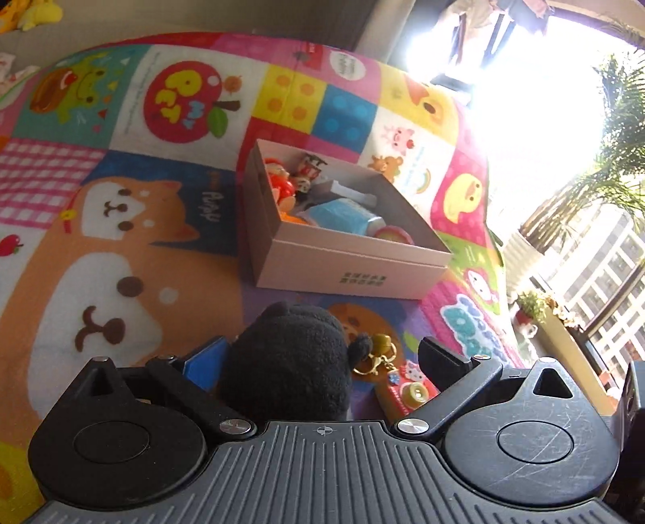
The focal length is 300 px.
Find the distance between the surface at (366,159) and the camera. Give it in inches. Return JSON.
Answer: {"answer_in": 19.6}
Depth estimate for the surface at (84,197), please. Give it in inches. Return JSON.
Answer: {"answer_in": 9.5}
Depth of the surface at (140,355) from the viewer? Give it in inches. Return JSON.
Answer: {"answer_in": 6.4}
